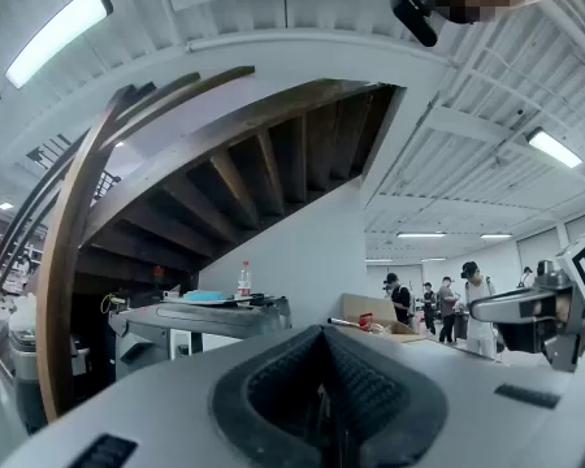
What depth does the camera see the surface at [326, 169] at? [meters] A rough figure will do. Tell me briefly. Roughly 1.7 metres.
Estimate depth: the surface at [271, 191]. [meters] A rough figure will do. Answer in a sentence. It's 1.6 metres away.
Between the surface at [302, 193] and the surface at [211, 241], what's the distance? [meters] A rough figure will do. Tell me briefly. Close to 1.0 metres.
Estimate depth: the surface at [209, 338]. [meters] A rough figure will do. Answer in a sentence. It's roughly 0.6 metres from the lens.
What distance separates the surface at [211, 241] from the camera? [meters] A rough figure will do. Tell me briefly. Depth: 1.9 metres.
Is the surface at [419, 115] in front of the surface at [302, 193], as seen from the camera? Yes.
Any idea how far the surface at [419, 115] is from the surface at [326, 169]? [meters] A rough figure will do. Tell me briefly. 0.9 metres or so.
